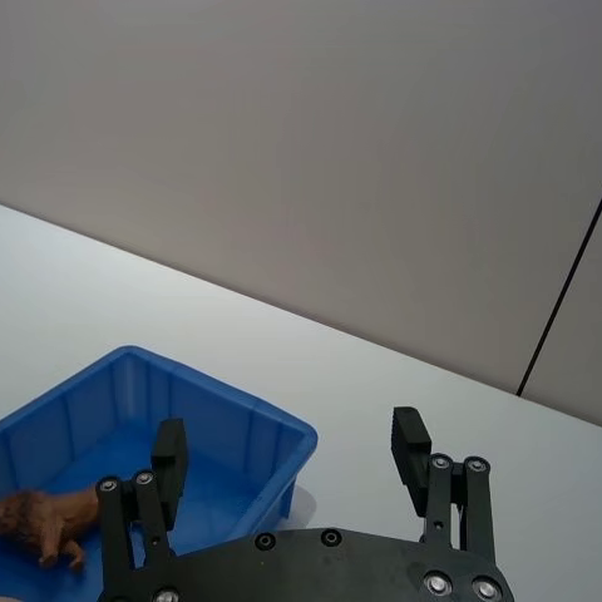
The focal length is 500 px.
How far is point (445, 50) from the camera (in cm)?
43.8
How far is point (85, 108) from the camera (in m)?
0.67
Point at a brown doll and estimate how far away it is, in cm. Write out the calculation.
Position in the image: (35, 519)
Endpoints: (38, 492), (42, 566)
Size in the image = sqrt((42 - 38)^2 + (566 - 492)^2) = 74 px
True size ≈ 4.5 cm
Distance = focal length * true size / size in the image = 500 * 4.5 / 74 = 30.4 cm
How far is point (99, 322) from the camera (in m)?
0.56
